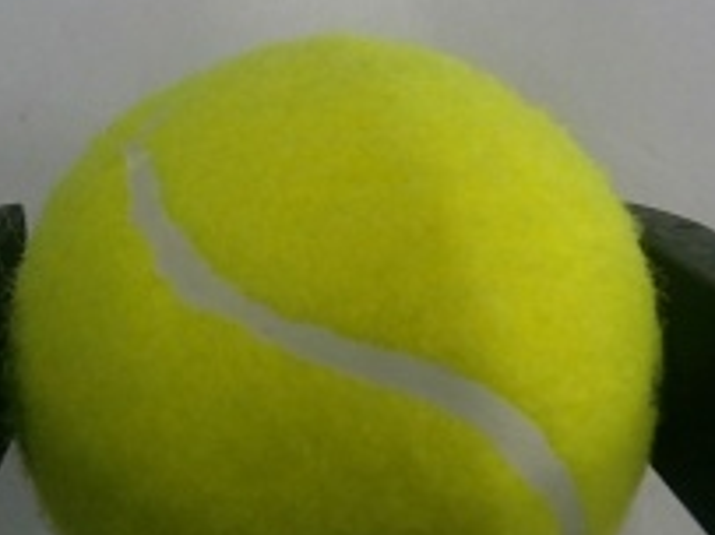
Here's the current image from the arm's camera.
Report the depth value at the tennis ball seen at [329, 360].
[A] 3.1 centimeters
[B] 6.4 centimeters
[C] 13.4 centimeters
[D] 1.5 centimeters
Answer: B
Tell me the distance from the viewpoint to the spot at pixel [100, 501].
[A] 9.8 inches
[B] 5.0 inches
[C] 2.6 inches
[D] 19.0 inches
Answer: C
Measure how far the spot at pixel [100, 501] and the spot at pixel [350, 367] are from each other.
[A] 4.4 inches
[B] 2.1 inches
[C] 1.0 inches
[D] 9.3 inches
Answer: C
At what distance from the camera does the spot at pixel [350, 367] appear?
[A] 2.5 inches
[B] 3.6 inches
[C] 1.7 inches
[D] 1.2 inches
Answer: A
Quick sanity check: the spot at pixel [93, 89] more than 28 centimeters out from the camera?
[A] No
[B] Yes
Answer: A
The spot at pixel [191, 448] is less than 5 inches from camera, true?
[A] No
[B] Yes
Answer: B
